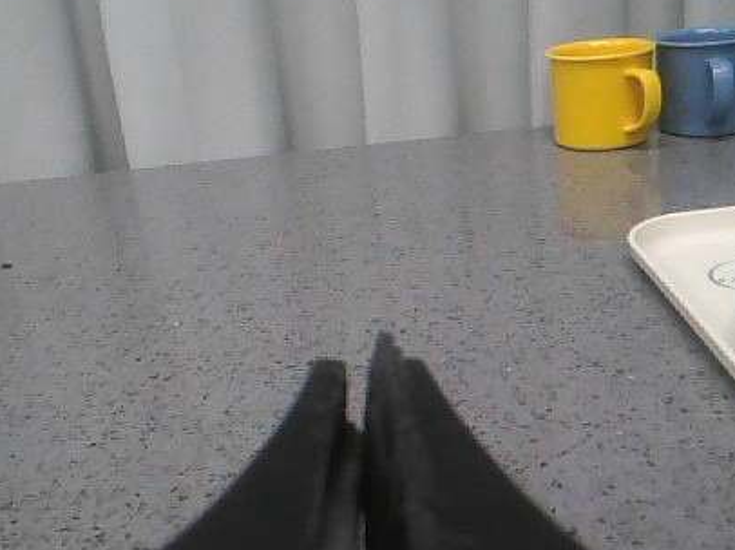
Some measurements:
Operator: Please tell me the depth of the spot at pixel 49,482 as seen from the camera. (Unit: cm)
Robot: 31.0 cm from the camera.
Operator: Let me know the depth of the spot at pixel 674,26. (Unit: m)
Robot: It's roughly 0.695 m from the lens.
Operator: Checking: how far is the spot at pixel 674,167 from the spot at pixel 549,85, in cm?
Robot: About 16.6 cm, straight-line.
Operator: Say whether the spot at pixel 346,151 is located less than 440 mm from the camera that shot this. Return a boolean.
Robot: false
